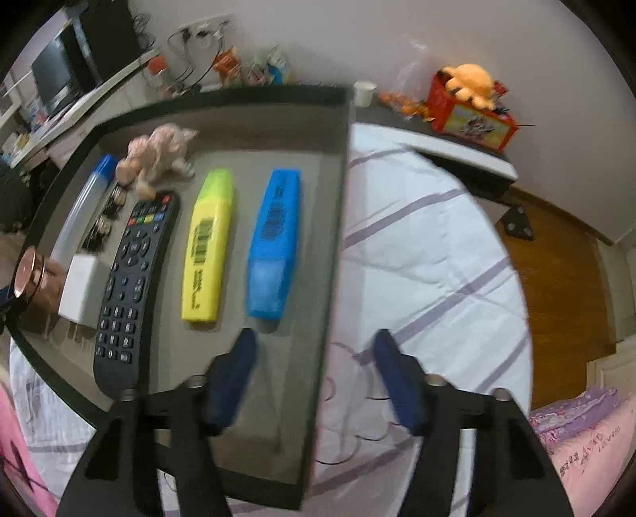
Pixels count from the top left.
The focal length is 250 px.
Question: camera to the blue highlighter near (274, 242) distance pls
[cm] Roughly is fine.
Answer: 13 cm from the camera.

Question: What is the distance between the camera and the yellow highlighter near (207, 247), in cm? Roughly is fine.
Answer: Its depth is about 13 cm.

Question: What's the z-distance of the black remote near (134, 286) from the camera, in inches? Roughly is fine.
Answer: 5 in, roughly.

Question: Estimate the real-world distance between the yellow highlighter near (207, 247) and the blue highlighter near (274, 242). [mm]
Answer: Somewhere around 40 mm.

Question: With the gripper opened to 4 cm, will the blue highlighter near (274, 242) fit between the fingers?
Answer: Yes

